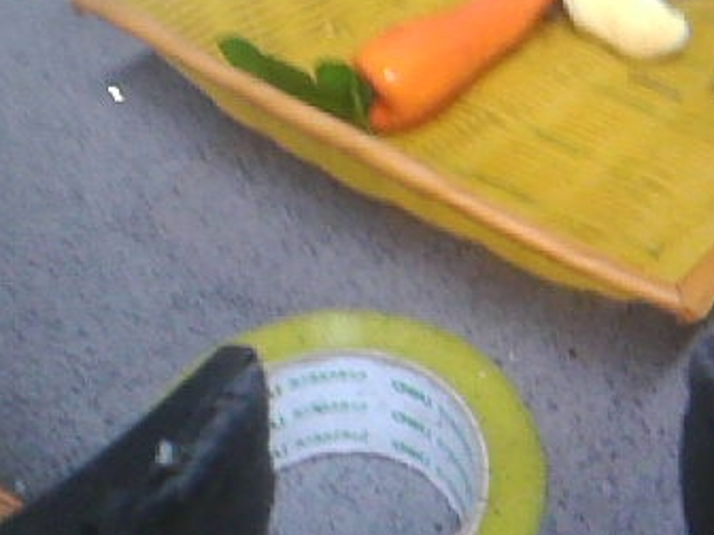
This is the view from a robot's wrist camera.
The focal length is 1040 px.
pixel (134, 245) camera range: 42 cm.
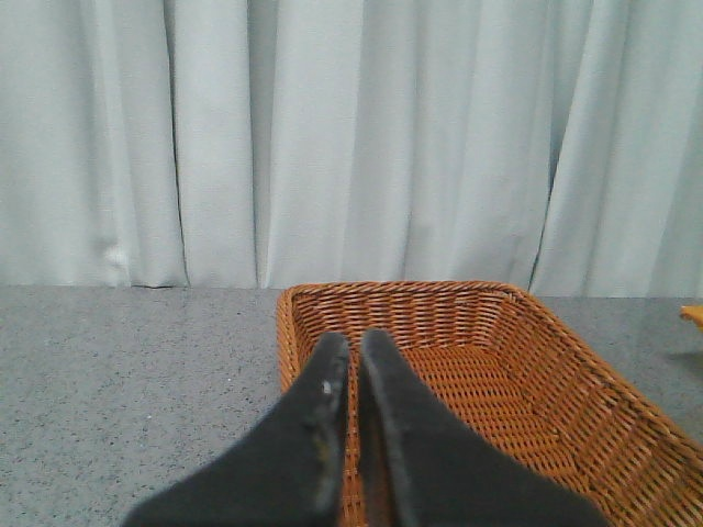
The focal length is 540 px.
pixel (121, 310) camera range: 59 cm.
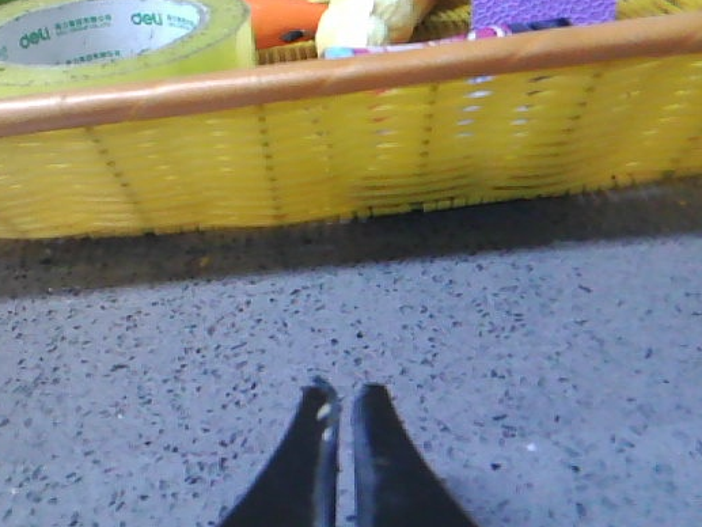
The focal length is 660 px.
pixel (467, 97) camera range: 17 cm.
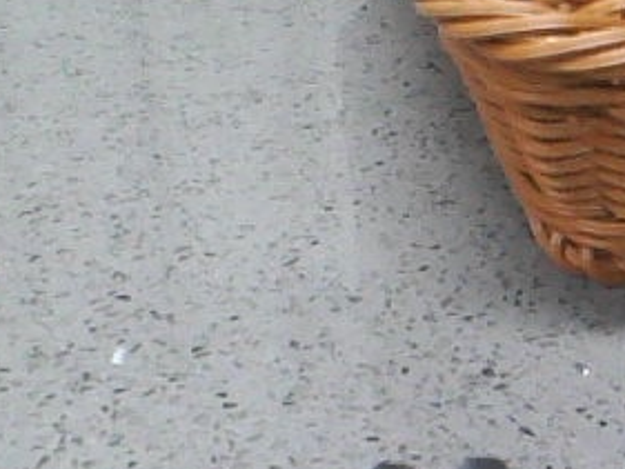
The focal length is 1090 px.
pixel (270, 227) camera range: 25 cm.
